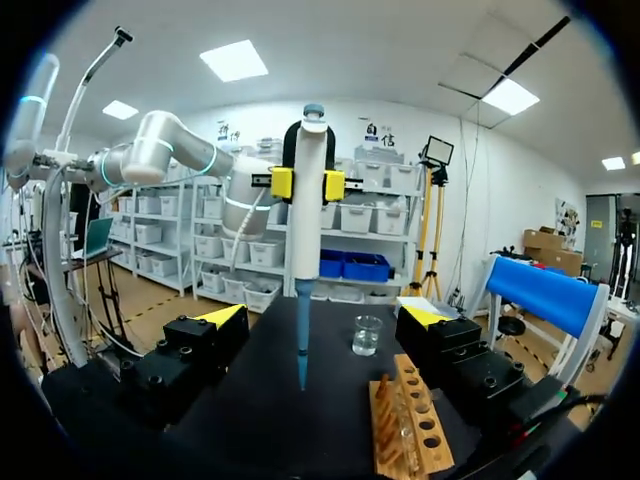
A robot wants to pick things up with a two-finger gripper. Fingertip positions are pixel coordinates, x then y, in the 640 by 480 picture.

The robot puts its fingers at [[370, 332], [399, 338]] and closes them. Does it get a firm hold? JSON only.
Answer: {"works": false, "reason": "slips"}

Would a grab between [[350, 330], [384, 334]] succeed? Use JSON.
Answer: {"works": true}

